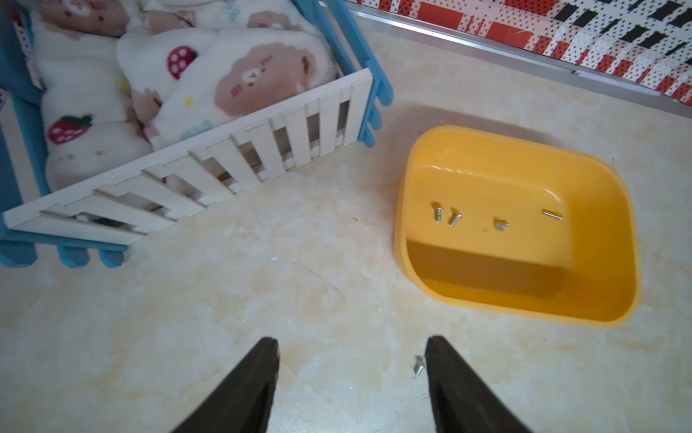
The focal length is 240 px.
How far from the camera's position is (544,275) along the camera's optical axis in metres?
0.293

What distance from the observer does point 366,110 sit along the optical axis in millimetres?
246

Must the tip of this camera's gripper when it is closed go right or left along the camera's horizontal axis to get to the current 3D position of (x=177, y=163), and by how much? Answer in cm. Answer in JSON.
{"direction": "left", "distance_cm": 12.7}

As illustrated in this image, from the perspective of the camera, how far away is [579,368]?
280 millimetres

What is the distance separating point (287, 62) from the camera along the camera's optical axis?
0.655ft

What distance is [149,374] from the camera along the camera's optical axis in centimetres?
23.1

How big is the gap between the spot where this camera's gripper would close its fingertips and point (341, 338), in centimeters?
17.8

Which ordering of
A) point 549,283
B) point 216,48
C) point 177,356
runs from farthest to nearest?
point 549,283
point 177,356
point 216,48

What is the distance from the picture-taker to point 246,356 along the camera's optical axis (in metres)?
0.082

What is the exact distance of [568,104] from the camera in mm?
355

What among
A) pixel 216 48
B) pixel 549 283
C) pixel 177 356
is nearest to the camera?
pixel 216 48

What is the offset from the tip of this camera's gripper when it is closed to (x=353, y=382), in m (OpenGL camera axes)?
(0.004, -0.112, -0.155)

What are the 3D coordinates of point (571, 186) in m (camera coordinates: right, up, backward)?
(0.272, 0.031, -0.298)

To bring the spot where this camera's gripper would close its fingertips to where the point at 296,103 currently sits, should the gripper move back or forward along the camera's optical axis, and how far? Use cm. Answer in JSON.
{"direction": "forward", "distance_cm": 9.7}

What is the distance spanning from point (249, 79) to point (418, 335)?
284 mm

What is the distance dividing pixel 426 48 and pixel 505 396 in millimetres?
418

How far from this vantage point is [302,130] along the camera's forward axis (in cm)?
22.2

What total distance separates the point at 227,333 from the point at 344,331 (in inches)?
4.69

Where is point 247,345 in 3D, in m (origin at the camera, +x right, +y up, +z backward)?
(-0.104, -0.124, -0.245)

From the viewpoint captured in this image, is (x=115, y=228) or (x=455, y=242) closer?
(x=115, y=228)

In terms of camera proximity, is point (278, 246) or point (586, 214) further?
point (586, 214)

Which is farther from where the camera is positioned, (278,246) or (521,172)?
(521,172)

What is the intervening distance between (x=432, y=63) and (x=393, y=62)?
2.26 inches

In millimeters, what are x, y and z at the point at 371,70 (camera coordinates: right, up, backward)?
(18, 114, -208)

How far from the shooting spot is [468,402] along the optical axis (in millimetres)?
64

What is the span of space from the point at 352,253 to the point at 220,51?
0.714 ft

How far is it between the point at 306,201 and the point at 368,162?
89 mm
